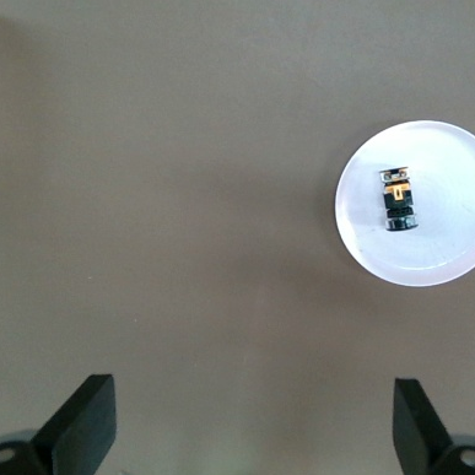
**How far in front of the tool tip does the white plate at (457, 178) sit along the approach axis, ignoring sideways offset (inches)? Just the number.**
14.3

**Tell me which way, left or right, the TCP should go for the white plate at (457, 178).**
right

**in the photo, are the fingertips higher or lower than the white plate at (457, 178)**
lower

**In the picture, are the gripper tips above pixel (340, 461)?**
yes

